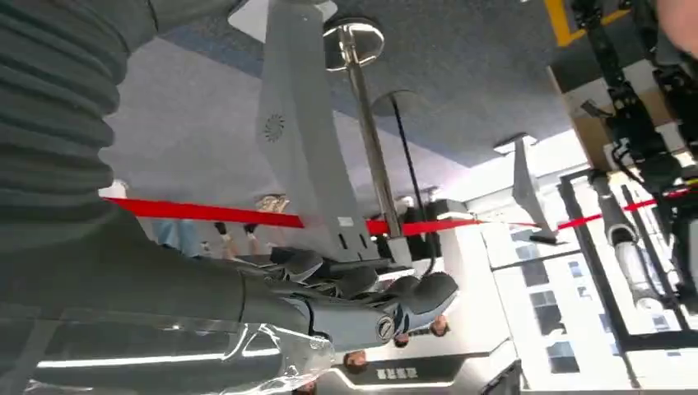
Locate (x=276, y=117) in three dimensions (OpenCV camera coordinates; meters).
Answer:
(-0.234, -0.264, 1.138)

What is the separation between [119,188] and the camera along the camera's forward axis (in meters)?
2.425

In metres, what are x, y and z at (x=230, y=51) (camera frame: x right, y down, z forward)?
(-0.497, -0.620, 1.478)

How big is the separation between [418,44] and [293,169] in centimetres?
101.6

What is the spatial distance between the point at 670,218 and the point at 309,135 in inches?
58.14

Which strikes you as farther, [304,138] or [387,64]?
[387,64]

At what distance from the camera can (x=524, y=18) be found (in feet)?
5.444

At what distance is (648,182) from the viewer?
4.495 feet

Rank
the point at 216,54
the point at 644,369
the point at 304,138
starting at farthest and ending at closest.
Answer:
the point at 644,369 > the point at 216,54 > the point at 304,138

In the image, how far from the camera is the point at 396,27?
5.067 feet

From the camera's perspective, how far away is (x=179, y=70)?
151.9 centimetres

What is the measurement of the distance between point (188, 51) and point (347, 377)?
5347mm

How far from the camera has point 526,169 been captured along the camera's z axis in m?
3.106

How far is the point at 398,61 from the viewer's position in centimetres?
177.8

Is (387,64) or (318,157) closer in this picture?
(318,157)

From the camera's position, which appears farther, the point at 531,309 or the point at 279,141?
the point at 531,309

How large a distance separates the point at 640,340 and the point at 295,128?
17.190 ft

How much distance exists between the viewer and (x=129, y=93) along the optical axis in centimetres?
158.9

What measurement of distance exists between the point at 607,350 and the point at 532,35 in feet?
14.610

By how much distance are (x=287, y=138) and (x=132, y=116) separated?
3.707 feet

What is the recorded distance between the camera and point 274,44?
117.7cm

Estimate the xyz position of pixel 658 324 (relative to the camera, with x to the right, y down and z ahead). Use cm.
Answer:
(369.0, 149.5, 421.0)

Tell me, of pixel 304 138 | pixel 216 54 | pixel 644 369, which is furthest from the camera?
pixel 644 369
